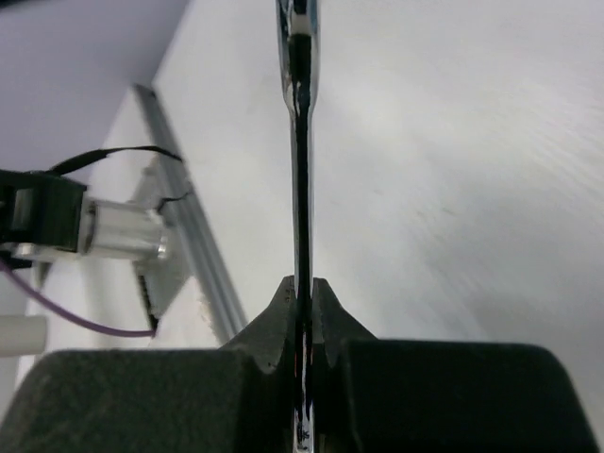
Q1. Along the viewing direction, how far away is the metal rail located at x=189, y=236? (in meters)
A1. 0.407 m.

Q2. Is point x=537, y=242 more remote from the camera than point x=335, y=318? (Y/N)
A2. Y.

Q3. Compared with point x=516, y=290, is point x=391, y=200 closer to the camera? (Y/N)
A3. N.

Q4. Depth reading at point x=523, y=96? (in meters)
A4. 0.186 m.

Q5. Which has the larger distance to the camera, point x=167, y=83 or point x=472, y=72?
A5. Point x=167, y=83.

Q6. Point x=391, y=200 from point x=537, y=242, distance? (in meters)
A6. 0.085 m.

